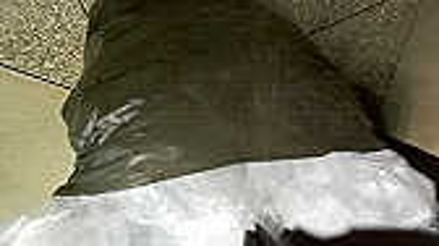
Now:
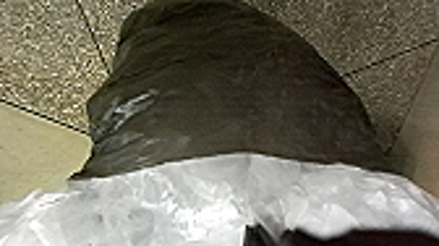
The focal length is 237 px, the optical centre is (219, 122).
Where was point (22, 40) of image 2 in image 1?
out of view
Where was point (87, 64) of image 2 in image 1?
[66, 14]
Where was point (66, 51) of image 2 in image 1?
[43, 1]
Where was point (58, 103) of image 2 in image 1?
[39, 58]
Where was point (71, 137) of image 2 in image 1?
[54, 93]
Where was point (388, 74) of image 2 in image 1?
[377, 20]
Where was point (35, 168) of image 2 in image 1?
[16, 129]
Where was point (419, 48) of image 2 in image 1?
out of view
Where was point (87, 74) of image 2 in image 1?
[67, 25]
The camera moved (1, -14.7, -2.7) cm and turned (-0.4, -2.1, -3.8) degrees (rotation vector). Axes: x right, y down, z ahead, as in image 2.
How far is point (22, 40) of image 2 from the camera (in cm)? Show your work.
In image 1: out of view, so can't triangulate
Depth by eye ≈ 61.8 cm
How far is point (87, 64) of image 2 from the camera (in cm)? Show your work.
In image 1: (66, 14)
Lens distortion: small
With the camera's turn undone = (66, 14) rotated by (0.4, 2.1, 3.8) degrees = (85, 5)
Parallax in y = 5 − 64 = -59 px
Pixels from centre = 5 − 122 = -117 px
Depth = (focal length × move down − pixels from centre × move ahead) / parallax = (237 × (-14.7) − (-117) × (-2.7)) / (-59) = (-3483.9 − 315.9) / (-59) = -3799.8 / (-59) = 64.4 cm
